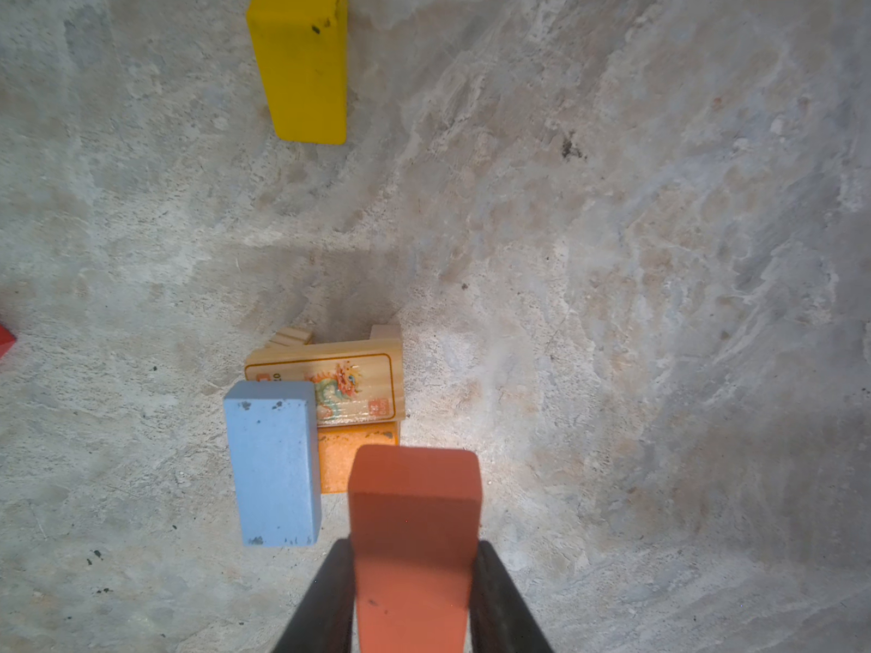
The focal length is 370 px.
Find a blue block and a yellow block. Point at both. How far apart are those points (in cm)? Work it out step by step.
Blue block: at (275, 463), depth ≈ 13.3 cm
Yellow block: at (301, 73), depth ≈ 13.1 cm
Offset across the image ≈ 13.2 cm
Depth offset = 13.3 - 13.1 = 0.2 cm
Straight-line distance = √(offset across the image² + depth offset²) = √(13.2² + 0.2²) = 13.2 cm
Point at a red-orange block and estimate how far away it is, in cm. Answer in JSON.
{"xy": [414, 509], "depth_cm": 8.0}
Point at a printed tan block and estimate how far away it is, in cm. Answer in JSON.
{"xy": [351, 384], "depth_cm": 14.2}
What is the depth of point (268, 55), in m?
0.13
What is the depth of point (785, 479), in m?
0.22
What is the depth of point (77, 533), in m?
0.21
